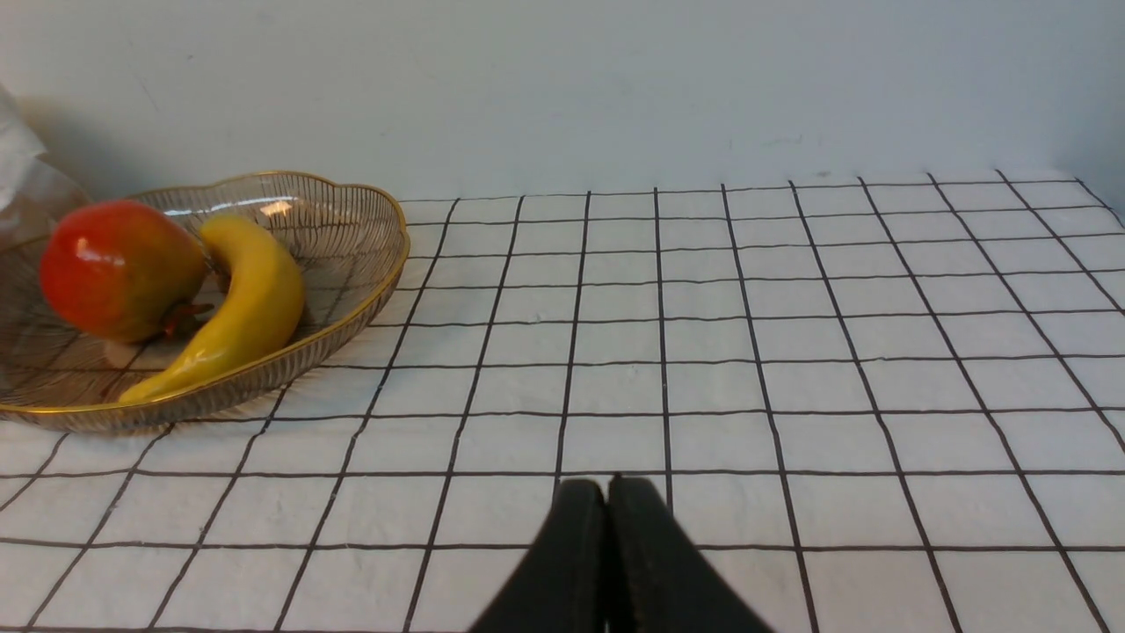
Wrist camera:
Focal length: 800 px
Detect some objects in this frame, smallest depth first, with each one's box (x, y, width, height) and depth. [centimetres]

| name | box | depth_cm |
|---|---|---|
| yellow banana | [119, 215, 186, 188] | 41.1 |
| clear plastic bag | [0, 85, 91, 166] | 47.4 |
| brown wire basket | [0, 172, 410, 260] | 51.5 |

